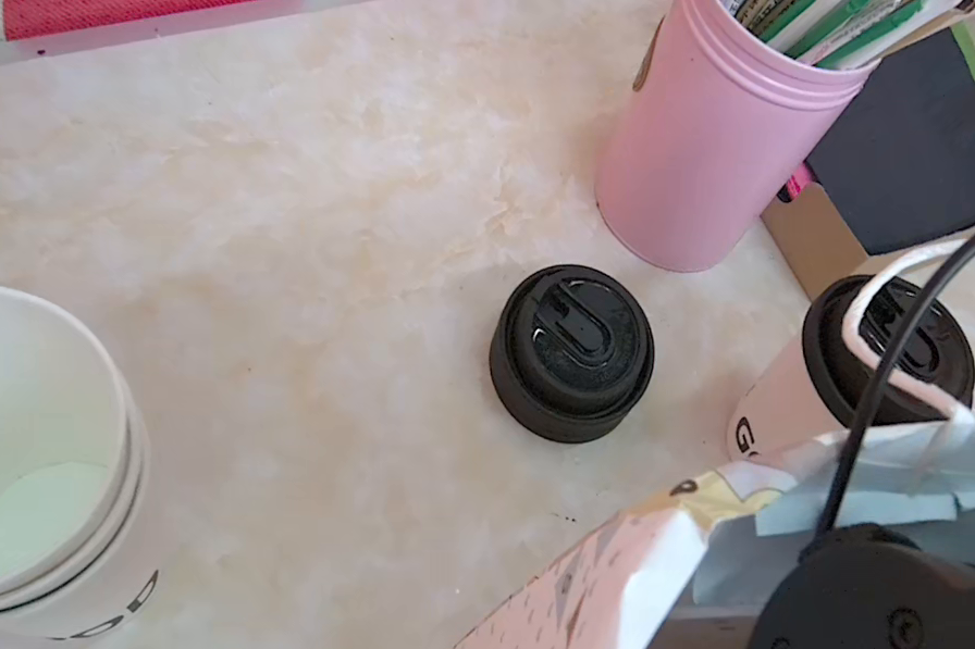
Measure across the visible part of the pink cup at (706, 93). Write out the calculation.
Physical size ≈ 10.3 cm
Opposite edges: (650, 50), (800, 165)
Apparent size = √((800 - 650)² + (165 - 50)²) = 189 px
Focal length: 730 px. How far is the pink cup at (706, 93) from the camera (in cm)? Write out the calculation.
Depth = focal length × physical size / apparent size = 730 × 10.3 / 189 = 39.8 cm
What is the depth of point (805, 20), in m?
0.376
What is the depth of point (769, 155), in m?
0.400
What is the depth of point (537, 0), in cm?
54.7
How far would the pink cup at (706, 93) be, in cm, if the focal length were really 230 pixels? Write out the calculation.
Depth = focal length × physical size / apparent size = 230 × 10.3 / 189 = 12.5 cm
